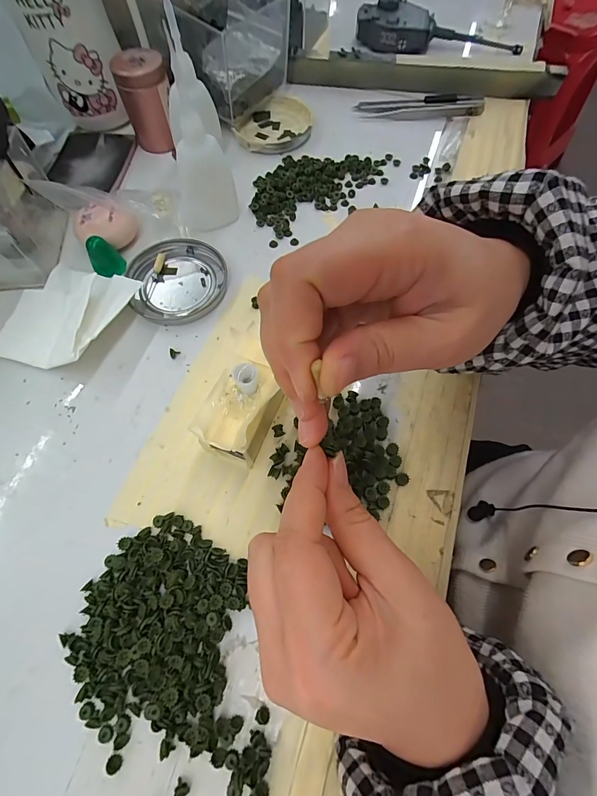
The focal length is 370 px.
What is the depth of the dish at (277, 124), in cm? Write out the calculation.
Opposite edges: (232, 128), (311, 128)
Real size ≈ 8.0 cm
Size in pixels = 311 - 232 = 79 px
Distance from the camera = focal length * real size / size in pixels = 370 * 8.0 / 79 = 37.5 cm
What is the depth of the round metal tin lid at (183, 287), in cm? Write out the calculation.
Opposite edges: (125, 275), (228, 275)
Real size ≈ 8.1 cm
Size in pixels = 228 - 125 = 103 px
Distance from the camera = focal length * real size / size in pixels = 370 * 8.1 / 103 = 29.1 cm
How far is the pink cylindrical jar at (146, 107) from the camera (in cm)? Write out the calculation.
Opposite edges: (132, 48), (161, 154)
Real size ≈ 10.1 cm
Size in pixels = sqrt((161 - 132)^2 + (154 - 48)^2) = 110 px
Distance from the camera = focal length * real size / size in pixels = 370 * 10.1 / 110 = 34.0 cm
